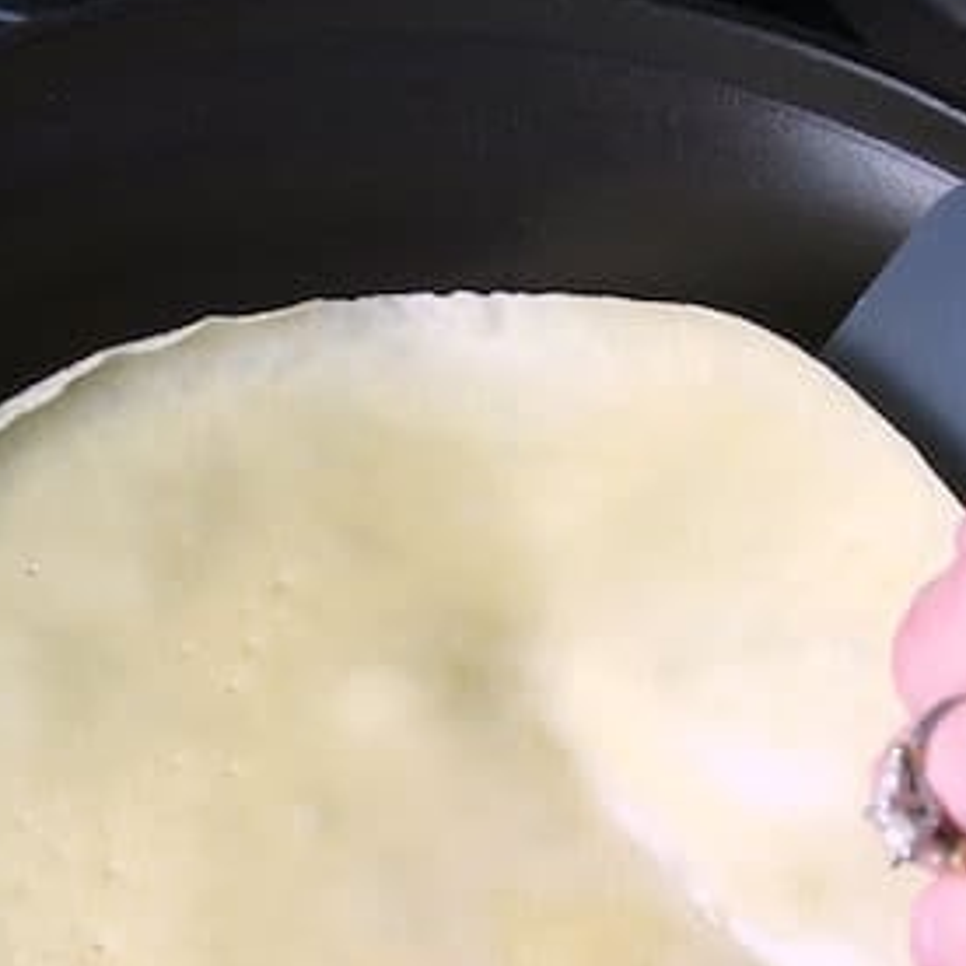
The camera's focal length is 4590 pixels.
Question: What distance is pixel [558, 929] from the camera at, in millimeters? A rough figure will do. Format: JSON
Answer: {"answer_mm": 697}

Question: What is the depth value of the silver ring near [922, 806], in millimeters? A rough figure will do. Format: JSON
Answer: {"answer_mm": 644}

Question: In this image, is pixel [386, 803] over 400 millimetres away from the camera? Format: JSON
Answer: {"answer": true}

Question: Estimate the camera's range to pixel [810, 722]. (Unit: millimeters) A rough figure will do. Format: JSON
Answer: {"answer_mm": 707}

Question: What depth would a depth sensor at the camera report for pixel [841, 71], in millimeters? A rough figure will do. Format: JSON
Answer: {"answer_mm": 727}

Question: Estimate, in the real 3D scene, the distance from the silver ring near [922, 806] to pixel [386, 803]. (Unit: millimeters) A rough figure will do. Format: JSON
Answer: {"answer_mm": 99}

